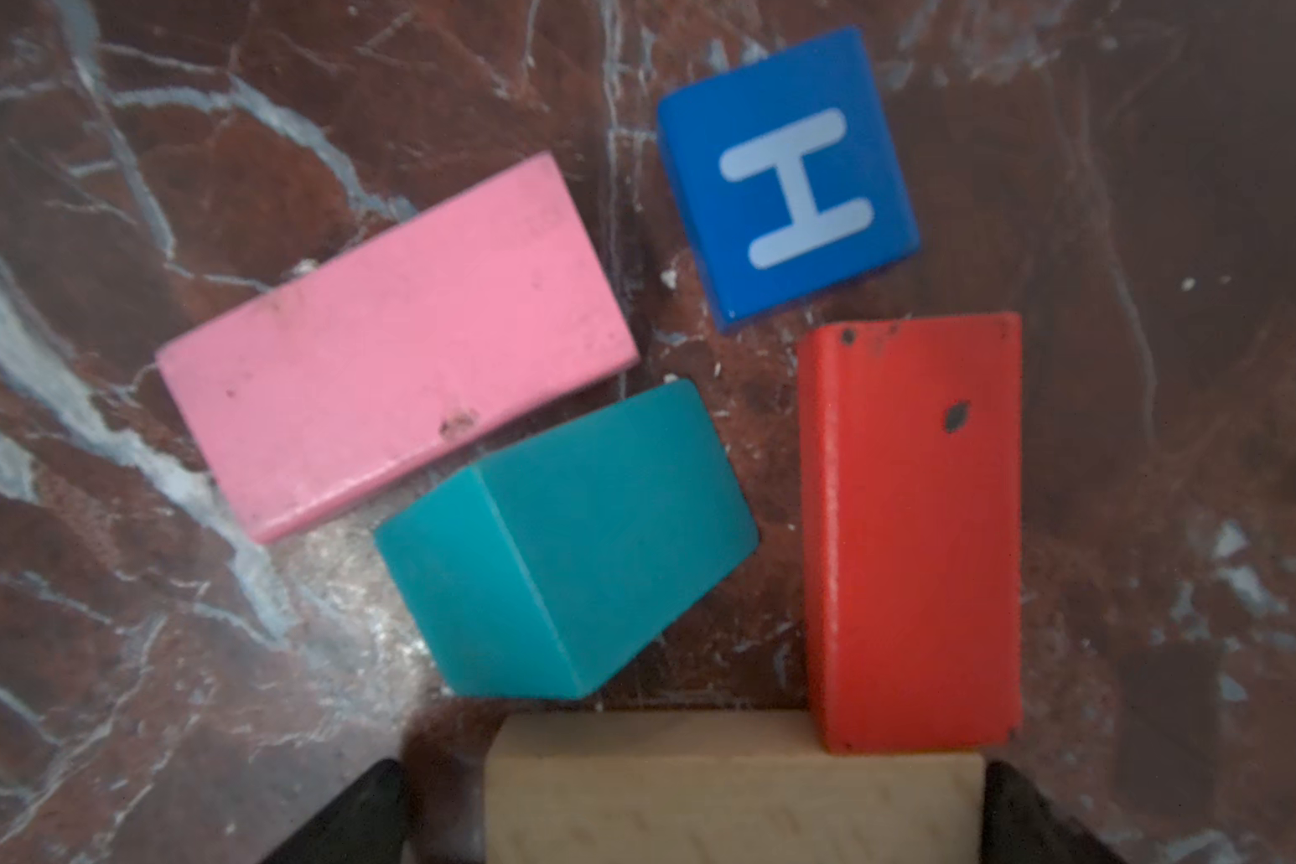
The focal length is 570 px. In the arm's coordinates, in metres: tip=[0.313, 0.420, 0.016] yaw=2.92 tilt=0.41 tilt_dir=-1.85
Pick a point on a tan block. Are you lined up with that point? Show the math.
Tan block: pixel (651, 816)
Going straight down, the gripper lands at: (678, 787)
Gap right in the picture ≈ -0.003 m
Gap up in the picture ≈ 0.001 m
Picture right, in the arm's axes = (cos(yaw), sin(yaw)) = (cos(2.92), sin(2.92)) = (-0.976, 0.220)
Picture up, in the arm's axes = (-sin(yaw), cos(yaw)) = (-0.220, -0.976)
Move = gap right × picture right + gap up × picture up = -0.003 × (-0.976, 0.220) + 0.001 × (-0.220, -0.976) = (0.003, -0.002) m
Goal = tip + move = (0.313, 0.420) + (0.003, -0.002) = (0.316, 0.418) m
Length of the move = √(0.003² + (-0.002)²) = 0.004 m
Lined up (within 0.02 m)? 0.004 < 0.02, so yes
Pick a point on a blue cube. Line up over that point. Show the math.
Blue cube: pixel (775, 135)
Going straight down, the gripper lands at: (678, 787)
Gap right in the picture ≈ 0.014 m
Gap up in the picture ≈ 0.092 m
Picture right, in the arm's axes = (cos(yaw), sin(yaw)) = (cos(2.92), sin(2.92)) = (-0.976, 0.220)
Picture up, in the arm's axes = (-sin(yaw), cos(yaw)) = (-0.220, -0.976)
Move = gap right × picture right + gap up × picture up = 0.014 × (-0.976, 0.220) + 0.092 × (-0.220, -0.976) = (-0.034, -0.087) m
Goal = tip + move = (0.313, 0.420) + (-0.034, -0.087) = (0.279, 0.333) m
Length of the move = √((-0.034)² + (-0.087)²) = 0.093 m
Lined up before moving (within 0.02 m)? 0.093 ≥ 0.02, so no
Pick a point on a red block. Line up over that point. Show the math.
Red block: pixel (909, 390)
Going straight down, the gripper lands at: (678, 787)
Gap right in the picture ≈ 0.034 m
Gap up in the picture ≈ 0.060 m
Picture right, in the arm's axes = (cos(yaw), sin(yaw)) = (cos(2.92), sin(2.92)) = (-0.976, 0.220)
Picture up, in the arm's axes = (-sin(yaw), cos(yaw)) = (-0.220, -0.976)
Move = gap right × picture right + gap up × picture up = 0.034 × (-0.976, 0.220) + 0.060 × (-0.220, -0.976) = (-0.046, -0.051) m
Goal = tip + move = (0.313, 0.420) + (-0.046, -0.051) = (0.267, 0.369) m
Length of the move = √((-0.046)² + (-0.051)²) = 0.069 m
Lined up before moving (within 0.02 m)? 0.069 ≥ 0.02, so no
